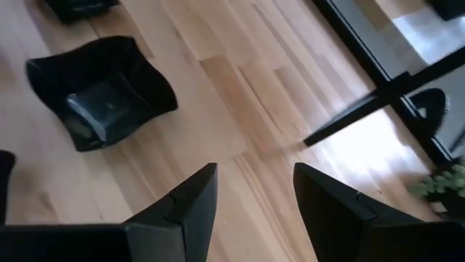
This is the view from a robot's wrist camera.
Q: Tell me if the glossy black wavy-edged dish at (97, 83) would slide into a 2 inches opening without touching the sides.
A) Yes
B) No
A: B) No
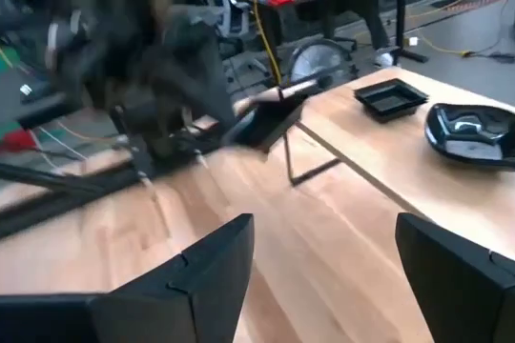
Q: Tell me if the square black plate at (391, 99) would slide into a 2 inches opening without touching the sides.
A) Yes
B) No
A: B) No
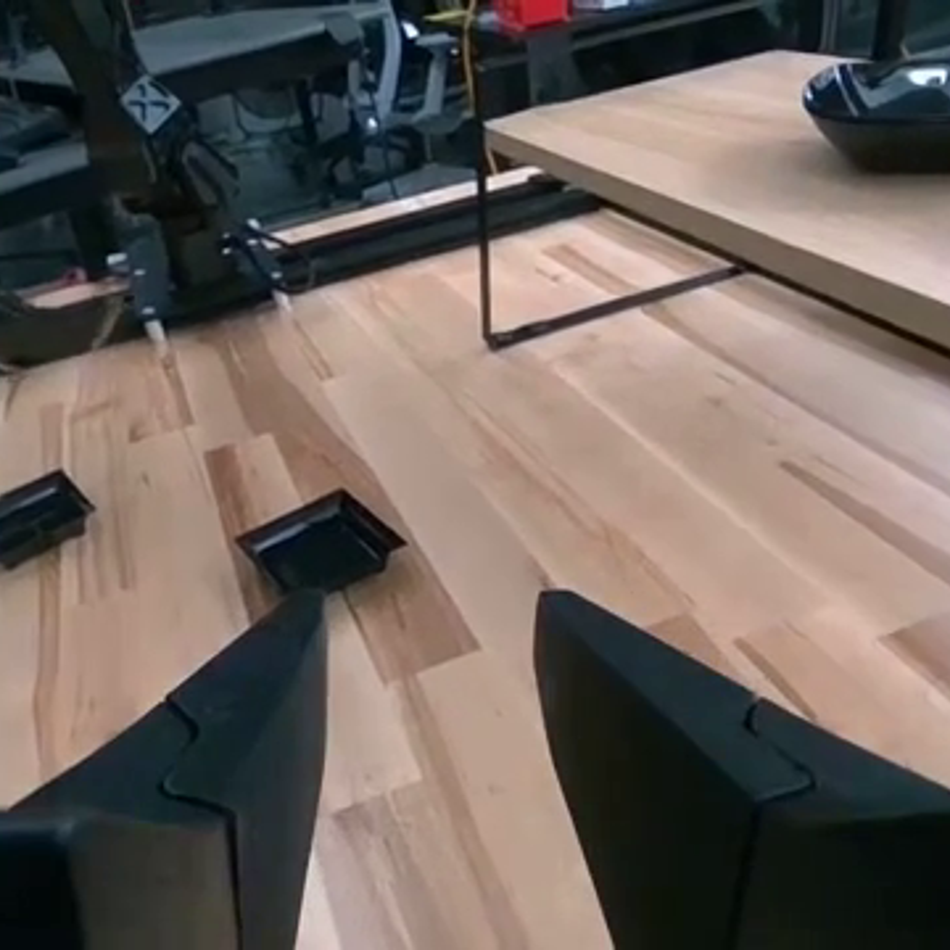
Q: Tell me if the black square mini plate at (325, 544) would slide into a 3 inches opening without touching the sides.
A) No
B) Yes
A: B) Yes
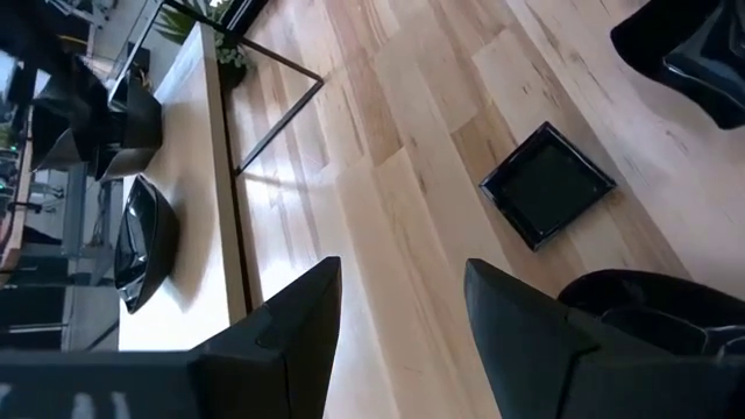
Q: Tell me if the small square plate at (547, 184) would slide into a 6 inches opening without touching the sides.
A) No
B) Yes
A: B) Yes
